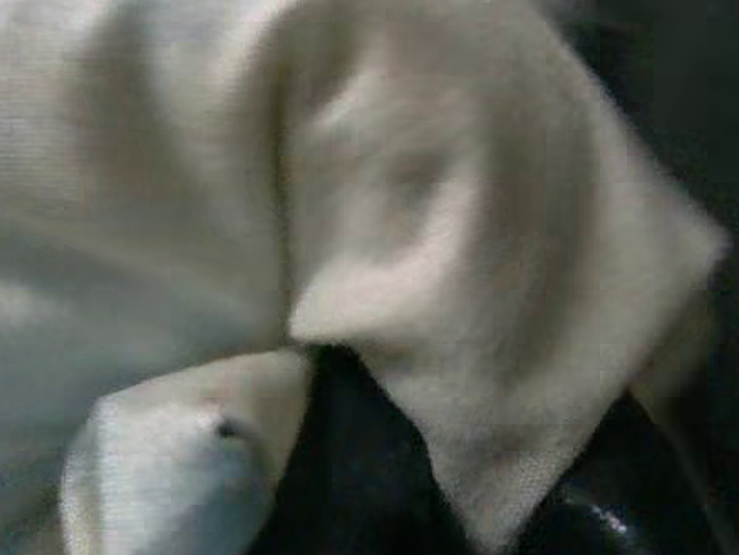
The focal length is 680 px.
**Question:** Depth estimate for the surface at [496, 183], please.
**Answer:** 6.1 cm

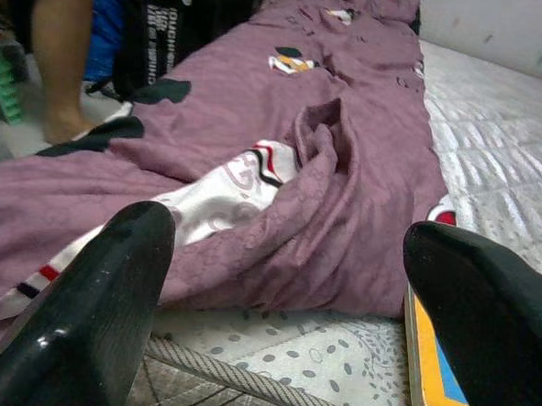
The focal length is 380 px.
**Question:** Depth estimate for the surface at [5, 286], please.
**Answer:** 21.1 cm

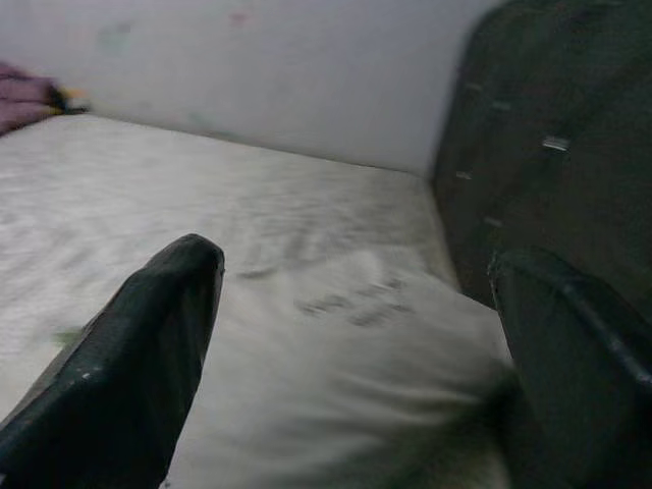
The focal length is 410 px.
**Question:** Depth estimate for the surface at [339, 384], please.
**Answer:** 40.2 cm

